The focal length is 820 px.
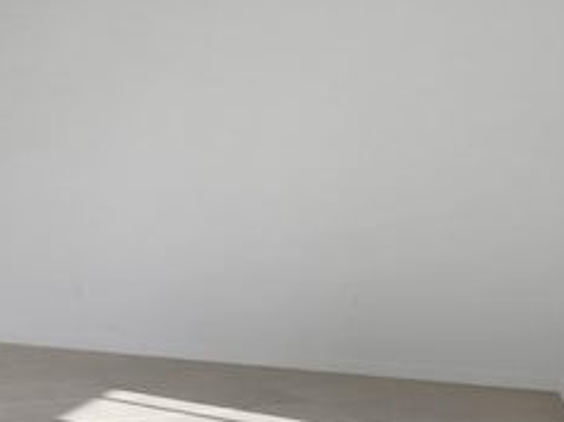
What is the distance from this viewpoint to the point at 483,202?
16.2ft

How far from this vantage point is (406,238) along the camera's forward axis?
5.04m

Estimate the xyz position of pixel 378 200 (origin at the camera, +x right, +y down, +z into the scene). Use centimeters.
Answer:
(53, -5, 509)

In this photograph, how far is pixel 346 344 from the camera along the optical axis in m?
5.09

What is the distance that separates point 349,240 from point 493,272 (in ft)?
2.61

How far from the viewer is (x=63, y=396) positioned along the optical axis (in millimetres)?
4025

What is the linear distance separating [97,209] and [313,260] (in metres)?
1.53

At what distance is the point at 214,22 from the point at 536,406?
2.93 m

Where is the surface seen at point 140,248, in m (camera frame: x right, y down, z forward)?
(-0.95, 0.25, 5.47)

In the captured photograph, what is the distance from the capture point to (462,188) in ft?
16.3

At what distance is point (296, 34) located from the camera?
5.27 metres

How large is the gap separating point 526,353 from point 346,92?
5.86 feet

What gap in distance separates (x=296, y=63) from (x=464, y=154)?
1124 mm

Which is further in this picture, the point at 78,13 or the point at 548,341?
the point at 78,13

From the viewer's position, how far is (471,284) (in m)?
4.94

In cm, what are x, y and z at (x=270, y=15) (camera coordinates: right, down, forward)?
(-10, -121, 532)

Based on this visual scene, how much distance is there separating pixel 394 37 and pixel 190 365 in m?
2.29

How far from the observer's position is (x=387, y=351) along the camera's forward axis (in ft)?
16.5

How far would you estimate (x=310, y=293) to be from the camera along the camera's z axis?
16.9ft
